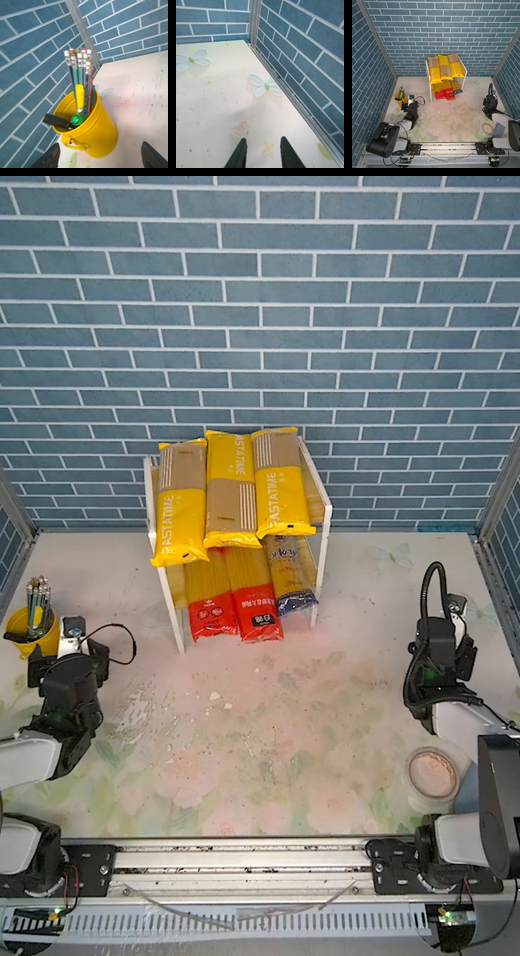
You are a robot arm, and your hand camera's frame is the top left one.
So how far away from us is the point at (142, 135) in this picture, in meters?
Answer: 0.173 metres.
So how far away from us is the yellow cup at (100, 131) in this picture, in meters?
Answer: 0.154 metres.
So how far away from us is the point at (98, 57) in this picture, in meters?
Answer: 0.559 metres.
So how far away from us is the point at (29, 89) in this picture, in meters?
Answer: 0.321 metres.
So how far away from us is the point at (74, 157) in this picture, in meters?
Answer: 0.221 metres.
